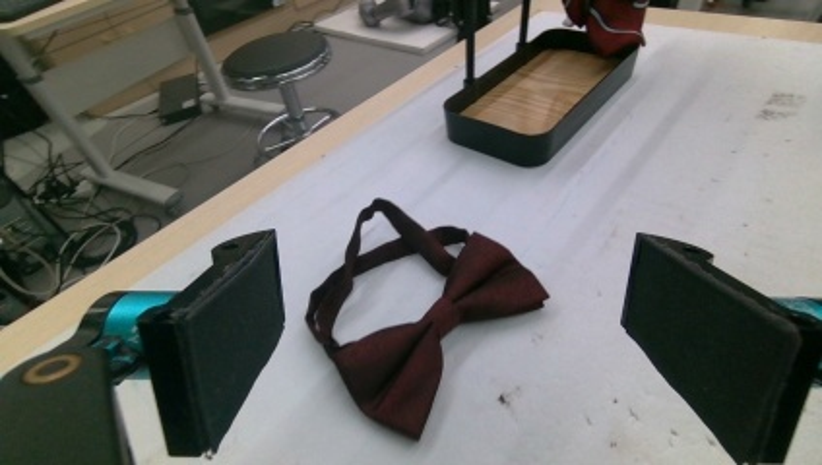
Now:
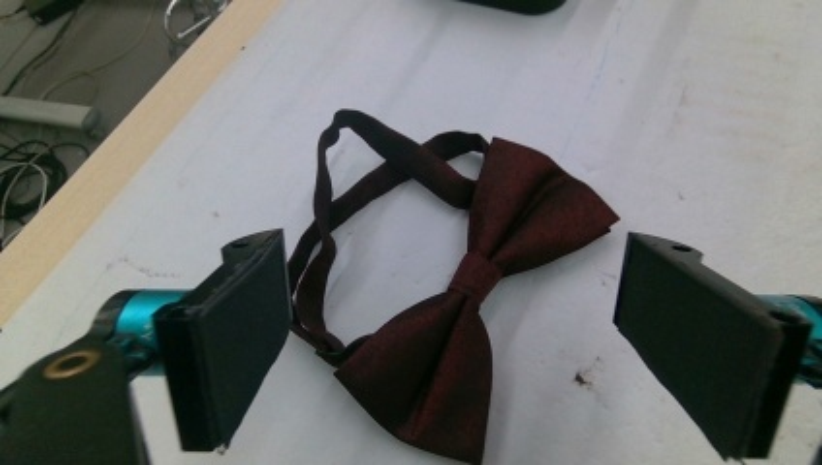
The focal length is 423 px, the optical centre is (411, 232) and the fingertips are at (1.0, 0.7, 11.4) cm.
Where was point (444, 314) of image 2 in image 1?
[415, 331]
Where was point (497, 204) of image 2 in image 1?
[466, 270]
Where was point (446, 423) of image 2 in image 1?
[401, 406]
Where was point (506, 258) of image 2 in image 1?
[465, 305]
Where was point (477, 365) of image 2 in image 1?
[431, 369]
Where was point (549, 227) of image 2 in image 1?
[499, 291]
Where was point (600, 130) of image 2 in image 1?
[552, 244]
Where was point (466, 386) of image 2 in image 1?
[420, 382]
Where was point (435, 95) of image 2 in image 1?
[445, 205]
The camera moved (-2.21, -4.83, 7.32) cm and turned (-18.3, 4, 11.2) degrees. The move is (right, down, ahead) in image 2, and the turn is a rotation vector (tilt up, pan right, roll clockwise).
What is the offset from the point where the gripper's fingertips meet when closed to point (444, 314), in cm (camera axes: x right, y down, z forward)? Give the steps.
In image 1: (415, 331)
Lens distortion: small
With the camera's turn undone = (415, 331) rotated by (18.3, -4, -11.2) degrees = (391, 195)
Disparity in y = 195 - 314 = -119 px
Pixels from centre = 195 - 232 = -37 px
Depth = (focal length * move down - pixels from centre * move ahead) / disparity = (423 * (-4.83) - (-37) * 7.32) / (-119) = (-2043.09 - (-270.84)) / (-119) = -1772.25 / (-119) = 14.9 cm
Right of the camera = (x - centre x) * depth / focal length = (444 - 411) * 14.9 / 423 = 1.2 cm
Down from the camera = (y - centre y) * depth / focal length = (314 - 232) * 14.9 / 423 = 2.9 cm
From the fingertips = (right, down, depth) - fingertips = (1.2, 2.9, 14.9) - (1.0, 0.7, 11.4) = (0.2, 2.2, 3.5) cm
Between the fingers? no
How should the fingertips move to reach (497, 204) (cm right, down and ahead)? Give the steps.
In image 1: (466, 270)
Lens distortion: small
With the camera's turn undone = (466, 270) rotated by (18.3, -4, -11.2) degrees = (430, 125)
Disparity in y = 125 - 204 = -79 px
Pixels from centre = 125 - 232 = -107 px
Depth = (focal length * move down - pixels from centre * move ahead) / disparity = (423 * (-4.83) - (-107) * 7.32) / (-79) = (-2043.09 - (-783.24)) / (-79) = -1259.85 / (-79) = 15.9 cm
Right of the camera = (x - centre x) * depth / focal length = (497 - 411) * 15.9 / 423 = 3.2 cm
Down from the camera = (y - centre y) * depth / focal length = (204 - 232) * 15.9 / 423 = -1.1 cm
From the fingertips = (right, down, depth) - fingertips = (3.2, -1.1, 15.9) - (1.0, 0.7, 11.4) = (2.2, -1.8, 4.5) cm
Between the fingers? no
